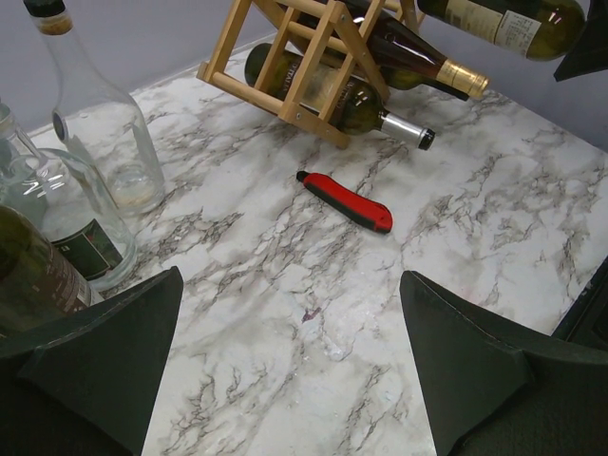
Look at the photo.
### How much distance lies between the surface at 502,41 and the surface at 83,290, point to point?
22.5 inches

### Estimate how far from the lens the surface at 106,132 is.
15.6 inches

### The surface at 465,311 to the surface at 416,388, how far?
13.3 inches

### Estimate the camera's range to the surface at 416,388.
15.6 inches

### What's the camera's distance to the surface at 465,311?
3.9 inches

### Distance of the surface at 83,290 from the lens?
13.0 inches

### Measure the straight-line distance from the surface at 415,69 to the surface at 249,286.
14.3 inches

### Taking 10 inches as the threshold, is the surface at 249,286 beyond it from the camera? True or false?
True

